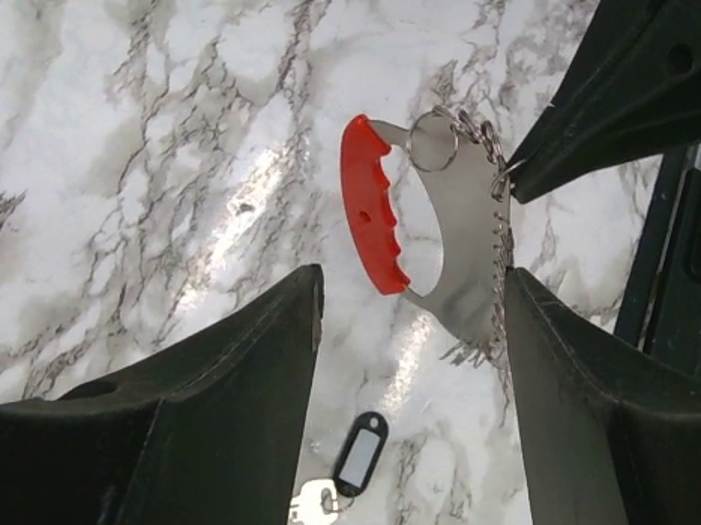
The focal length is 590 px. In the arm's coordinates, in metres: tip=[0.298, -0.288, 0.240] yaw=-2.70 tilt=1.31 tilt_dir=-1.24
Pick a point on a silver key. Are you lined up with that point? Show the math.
Silver key: pixel (306, 509)
Spot straight below the gripper: (276, 380)
Gap right in the picture ≈ 0.024 m
Gap up in the picture ≈ -0.068 m
Picture right, in the arm's axes = (cos(yaw), sin(yaw)) = (cos(-2.70), sin(-2.70)) = (-0.904, -0.427)
Picture up, in the arm's axes = (-sin(yaw), cos(yaw)) = (0.427, -0.904)
Move = gap right × picture right + gap up × picture up = 0.024 × (-0.904, -0.427) + (-0.068) × (0.427, -0.904) = (-0.051, 0.051) m
Goal = tip + move = (0.298, -0.288) + (-0.051, 0.051) = (0.247, -0.237) m
Length of the move = √((-0.051)² + 0.051²) = 0.072 m
Lined up (within 0.02 m)? 0.072 ≥ 0.02, so no
